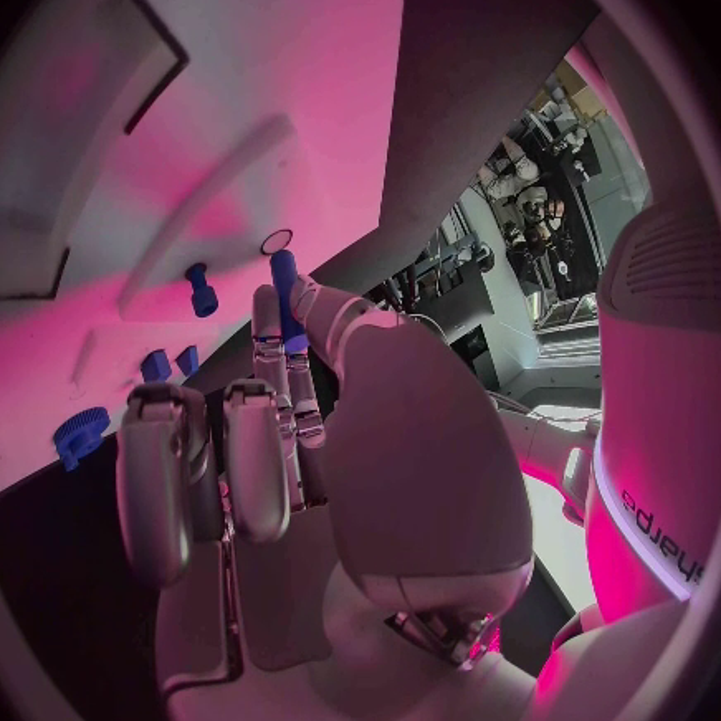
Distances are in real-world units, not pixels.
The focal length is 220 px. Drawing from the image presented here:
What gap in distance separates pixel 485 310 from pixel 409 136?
59.44 inches

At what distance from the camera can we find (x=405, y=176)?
0.171 meters

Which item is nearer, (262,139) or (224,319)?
(262,139)

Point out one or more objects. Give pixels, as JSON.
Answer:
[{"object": "blue gear", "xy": [80, 434]}, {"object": "blue peg", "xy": [283, 280]}]

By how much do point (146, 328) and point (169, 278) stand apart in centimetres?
4.0

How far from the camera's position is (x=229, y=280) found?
4.88 inches

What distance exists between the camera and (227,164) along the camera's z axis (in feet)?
0.202

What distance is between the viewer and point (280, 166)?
7.7 cm

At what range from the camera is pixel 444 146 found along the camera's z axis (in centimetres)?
15.0

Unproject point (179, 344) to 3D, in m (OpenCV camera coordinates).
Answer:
(-0.143, -0.012, 0.140)

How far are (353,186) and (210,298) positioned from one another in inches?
4.14

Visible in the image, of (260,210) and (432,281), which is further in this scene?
(432,281)

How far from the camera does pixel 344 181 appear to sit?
12.2 cm

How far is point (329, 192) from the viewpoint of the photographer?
123mm

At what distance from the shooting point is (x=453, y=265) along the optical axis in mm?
1426

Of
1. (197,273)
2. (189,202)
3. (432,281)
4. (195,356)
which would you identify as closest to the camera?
(189,202)

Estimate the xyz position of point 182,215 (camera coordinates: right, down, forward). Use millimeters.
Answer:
(-69, -47, 63)

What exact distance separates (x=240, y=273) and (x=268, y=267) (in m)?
0.024
